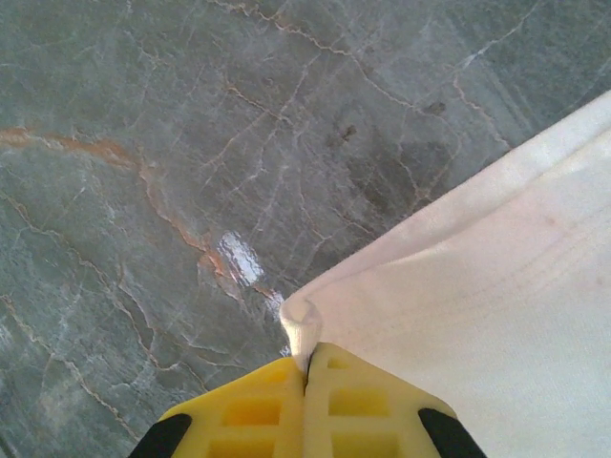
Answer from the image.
1. the depth at pixel (390, 299)? No need to be exact.
10 cm
2. Can you tell if pixel (407, 270) is closer to the camera than pixel (179, 262)? Reply YES or NO.
YES
3. Pixel (519, 355) or pixel (249, 347), which one's closer?
pixel (519, 355)
4. Compute the norm of the vector from pixel (519, 355) to pixel (265, 221). No need to be exact.
8 cm
5. Give me the depth of pixel (265, 221). No need to be exact.
11 cm
